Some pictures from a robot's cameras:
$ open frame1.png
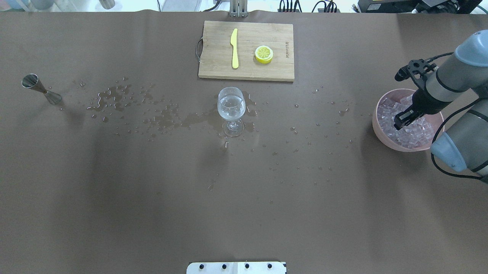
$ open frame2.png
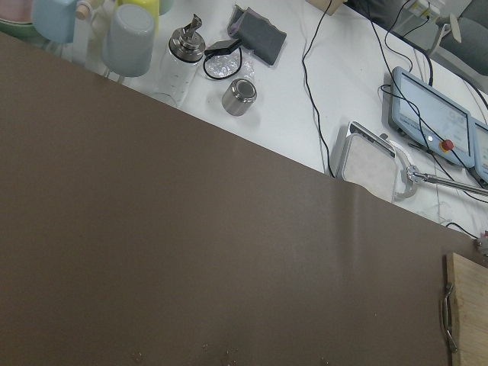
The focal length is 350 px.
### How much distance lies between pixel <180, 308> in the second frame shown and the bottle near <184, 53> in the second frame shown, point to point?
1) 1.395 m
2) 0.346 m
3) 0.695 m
2)

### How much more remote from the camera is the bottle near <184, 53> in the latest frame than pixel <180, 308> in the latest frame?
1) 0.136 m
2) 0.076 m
2)

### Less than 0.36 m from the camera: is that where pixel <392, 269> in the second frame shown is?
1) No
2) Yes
1)

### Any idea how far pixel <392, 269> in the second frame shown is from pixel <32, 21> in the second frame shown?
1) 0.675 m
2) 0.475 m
1)

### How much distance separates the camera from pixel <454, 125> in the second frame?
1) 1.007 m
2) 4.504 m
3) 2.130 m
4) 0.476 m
1)

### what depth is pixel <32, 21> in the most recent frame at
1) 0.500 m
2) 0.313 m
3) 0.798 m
1)

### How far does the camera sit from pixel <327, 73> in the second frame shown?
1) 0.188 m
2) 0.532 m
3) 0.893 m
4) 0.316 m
3)

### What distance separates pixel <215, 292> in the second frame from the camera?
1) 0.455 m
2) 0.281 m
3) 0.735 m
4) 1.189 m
1)

